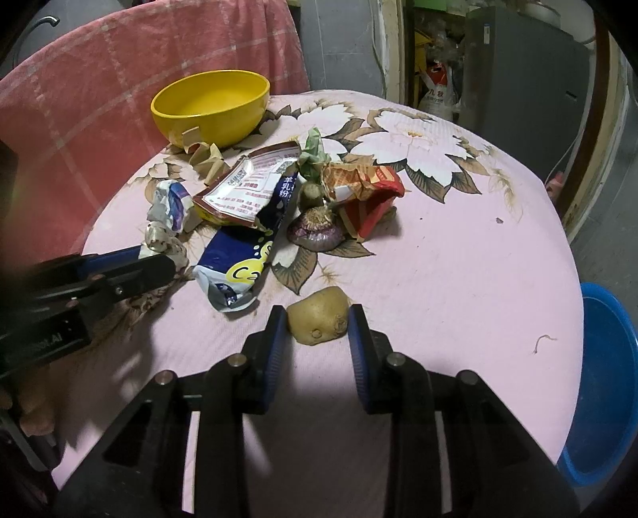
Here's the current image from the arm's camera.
The z-distance from the camera to point (138, 202) is 18.5 centimeters.
Relative to the camera, point (117, 259) sits at a depth of 11.9 centimeters.
Between point (164, 156) and point (347, 185), the one lying at greater depth is point (164, 156).
The distance of point (502, 126) from point (117, 259) is about 115.7 centimeters.
